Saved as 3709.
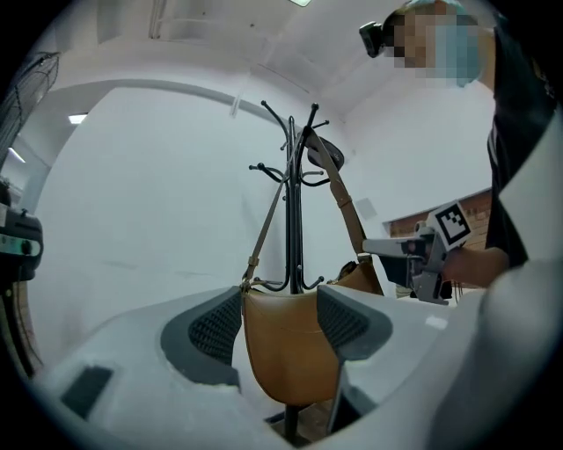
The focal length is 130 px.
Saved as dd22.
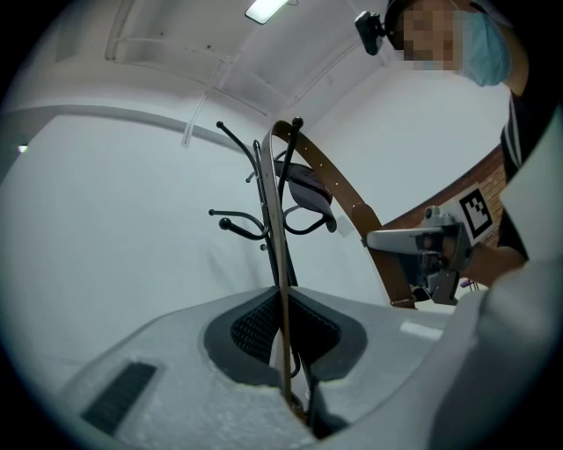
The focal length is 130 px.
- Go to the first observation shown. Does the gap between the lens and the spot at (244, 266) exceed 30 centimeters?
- Yes.
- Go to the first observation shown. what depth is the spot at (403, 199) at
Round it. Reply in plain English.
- Maybe 102 centimeters.
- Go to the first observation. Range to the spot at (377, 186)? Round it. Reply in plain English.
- About 121 centimeters from the camera.
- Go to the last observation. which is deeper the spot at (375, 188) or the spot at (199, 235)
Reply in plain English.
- The spot at (375, 188) is the more distant one.
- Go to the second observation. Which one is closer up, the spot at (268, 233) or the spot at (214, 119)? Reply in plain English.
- It's the spot at (268, 233).
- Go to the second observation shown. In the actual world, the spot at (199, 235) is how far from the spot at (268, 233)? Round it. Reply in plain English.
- Just about 34 centimeters.
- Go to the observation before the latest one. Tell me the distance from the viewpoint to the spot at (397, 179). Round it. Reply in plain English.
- Around 107 centimeters.
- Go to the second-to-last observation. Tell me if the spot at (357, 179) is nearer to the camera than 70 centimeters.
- No.
